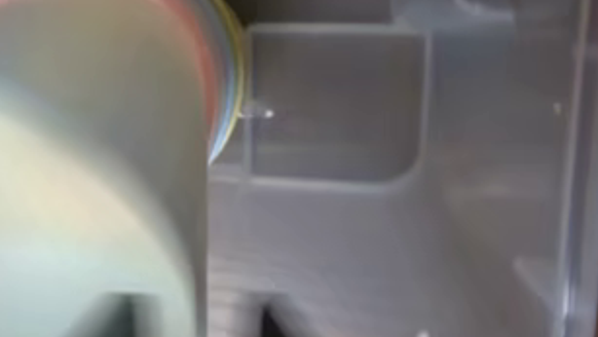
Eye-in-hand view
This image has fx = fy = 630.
1. What distance is the spot at pixel [560, 8] from the camera at in meters?
0.265 m.
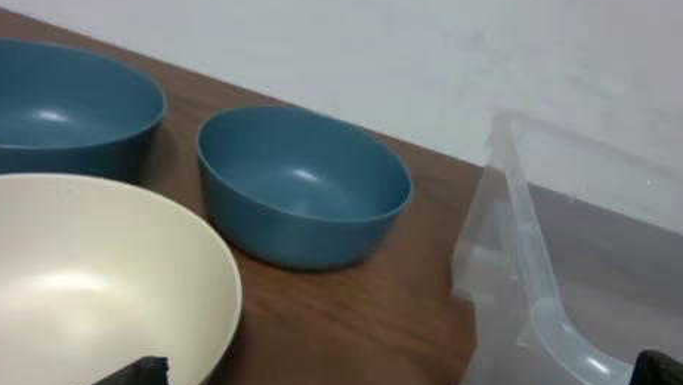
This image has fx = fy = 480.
2. What distance is the spot at pixel [568, 271] from the camera at in meters?
0.420 m.
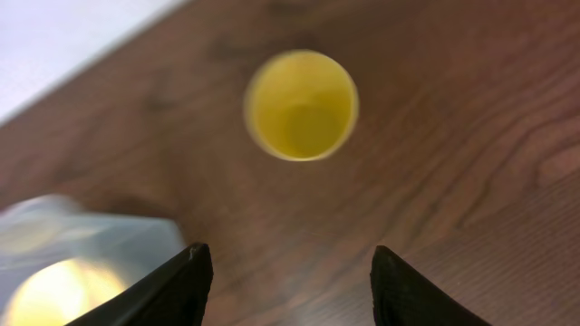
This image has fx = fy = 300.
3. What distance is the spot at pixel [130, 37] from the camera at in meters?
0.338 m.
